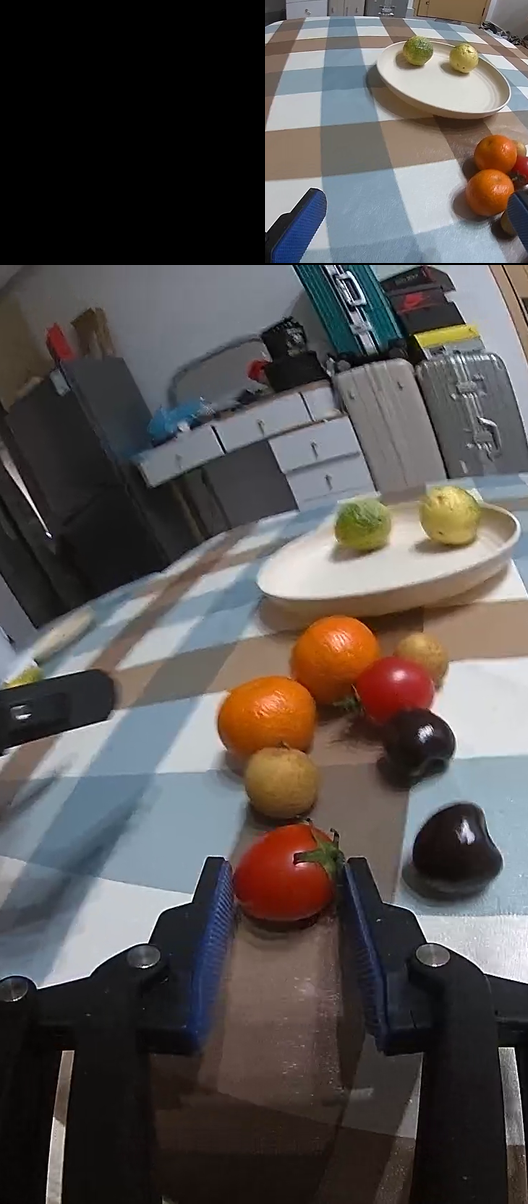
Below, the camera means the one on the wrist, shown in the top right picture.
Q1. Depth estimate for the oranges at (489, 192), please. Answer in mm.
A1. 155 millimeters

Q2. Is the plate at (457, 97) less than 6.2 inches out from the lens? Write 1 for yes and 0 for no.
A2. 0

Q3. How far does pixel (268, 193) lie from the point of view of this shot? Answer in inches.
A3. 6 inches

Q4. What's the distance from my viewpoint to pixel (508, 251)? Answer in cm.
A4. 15 centimeters

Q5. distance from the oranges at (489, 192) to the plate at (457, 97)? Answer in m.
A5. 0.17 meters

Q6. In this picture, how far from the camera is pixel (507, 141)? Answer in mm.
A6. 189 millimeters

